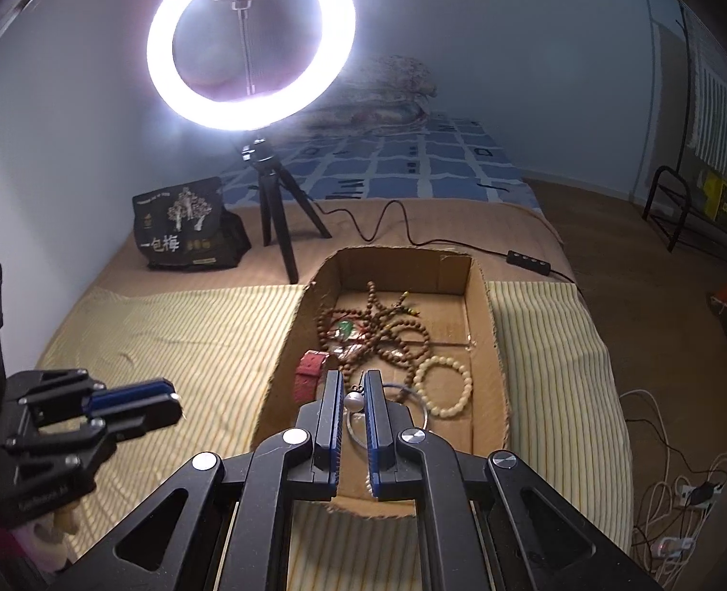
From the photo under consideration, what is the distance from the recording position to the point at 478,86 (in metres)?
1.140

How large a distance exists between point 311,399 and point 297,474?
160mm

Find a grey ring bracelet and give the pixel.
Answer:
[426, 413]

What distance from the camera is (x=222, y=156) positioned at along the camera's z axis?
962 millimetres

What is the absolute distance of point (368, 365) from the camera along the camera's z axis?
29.1cm

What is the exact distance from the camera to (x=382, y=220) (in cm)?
50.5

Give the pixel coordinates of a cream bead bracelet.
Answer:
(443,384)

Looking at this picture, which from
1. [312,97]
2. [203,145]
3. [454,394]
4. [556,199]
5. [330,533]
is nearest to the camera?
[330,533]

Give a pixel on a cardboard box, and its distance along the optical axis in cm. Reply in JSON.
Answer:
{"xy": [484, 310], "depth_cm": 26.2}

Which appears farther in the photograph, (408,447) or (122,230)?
(122,230)

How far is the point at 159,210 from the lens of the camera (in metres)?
0.418

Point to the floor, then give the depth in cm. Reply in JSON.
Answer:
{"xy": [595, 259], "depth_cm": 88.1}

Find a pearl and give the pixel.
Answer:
(355, 401)

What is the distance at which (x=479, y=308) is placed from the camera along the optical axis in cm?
27.9

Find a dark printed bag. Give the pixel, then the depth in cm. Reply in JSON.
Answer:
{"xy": [187, 231], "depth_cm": 42.3}

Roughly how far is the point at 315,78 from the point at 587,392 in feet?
1.495

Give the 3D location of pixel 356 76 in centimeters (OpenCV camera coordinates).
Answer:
(-1.9, -77.6, 83.8)

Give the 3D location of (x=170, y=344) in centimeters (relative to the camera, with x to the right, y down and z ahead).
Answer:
(-26.7, 6.6, 34.0)

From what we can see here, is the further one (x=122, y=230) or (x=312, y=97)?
(x=122, y=230)

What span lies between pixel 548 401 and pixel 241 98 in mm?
478

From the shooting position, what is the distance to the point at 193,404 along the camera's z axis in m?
0.271

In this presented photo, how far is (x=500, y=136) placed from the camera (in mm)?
1306

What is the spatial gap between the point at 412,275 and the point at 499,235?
0.694 feet
